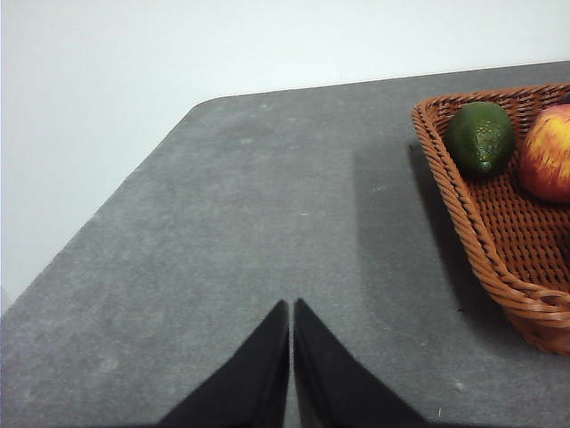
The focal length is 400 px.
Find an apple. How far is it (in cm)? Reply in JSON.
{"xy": [548, 152], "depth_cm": 29.2}
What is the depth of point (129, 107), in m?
0.752
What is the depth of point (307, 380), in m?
0.093
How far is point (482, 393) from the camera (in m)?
0.212
